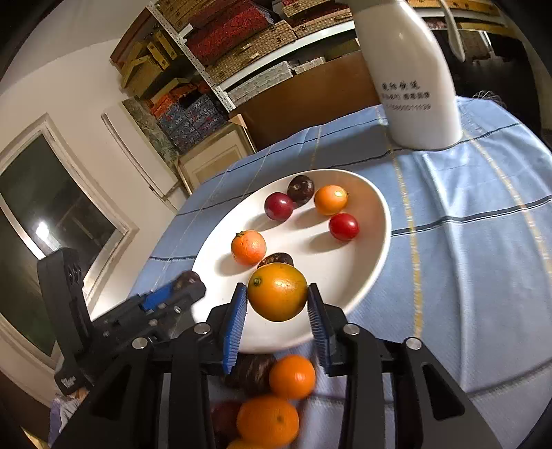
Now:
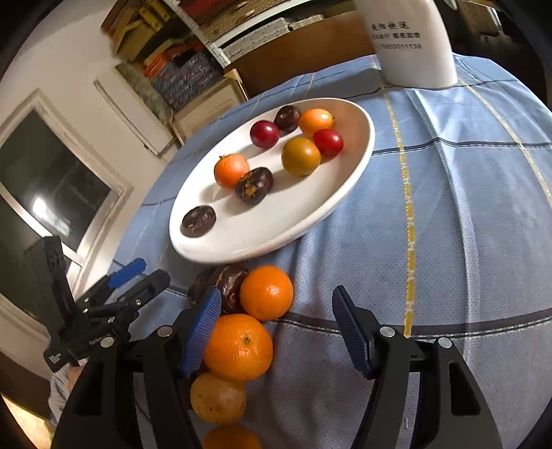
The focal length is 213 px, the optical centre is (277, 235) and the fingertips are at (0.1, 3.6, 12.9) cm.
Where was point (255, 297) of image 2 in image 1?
[283, 382]
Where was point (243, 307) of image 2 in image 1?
[272, 390]
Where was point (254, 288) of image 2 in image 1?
[282, 375]
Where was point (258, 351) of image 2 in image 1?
[289, 426]
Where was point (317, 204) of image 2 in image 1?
[337, 298]
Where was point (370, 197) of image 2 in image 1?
[383, 284]
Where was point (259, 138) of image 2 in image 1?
[274, 211]
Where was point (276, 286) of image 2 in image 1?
[301, 373]
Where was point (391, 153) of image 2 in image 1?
[402, 234]
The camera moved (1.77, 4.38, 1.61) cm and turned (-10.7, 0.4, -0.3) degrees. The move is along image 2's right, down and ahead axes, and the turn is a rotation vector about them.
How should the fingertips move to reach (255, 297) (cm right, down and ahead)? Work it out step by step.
In image 1: (283, 382)
Lens distortion: too large to triangulate
Depth by eye ≈ 12.9 cm
Right of the camera ≈ -1.4 cm
Down from the camera ≈ 3.9 cm
From the fingertips = (right, down, depth) - fingertips = (-1.4, 3.9, 12.9) - (0.1, 3.6, 12.9) = (-1.5, 0.3, 0.0) cm
Between the fingers? yes
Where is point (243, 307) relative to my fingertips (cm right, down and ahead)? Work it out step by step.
In image 1: (272, 390)
Lens distortion: too large to triangulate
Depth by eye ≈ 13.5 cm
Right of the camera ≈ -2.2 cm
Down from the camera ≈ 4.8 cm
From the fingertips = (right, down, depth) - fingertips = (-2.2, 4.8, 13.5) - (0.1, 3.6, 12.9) = (-2.3, 1.2, 0.6) cm
Between the fingers? maybe
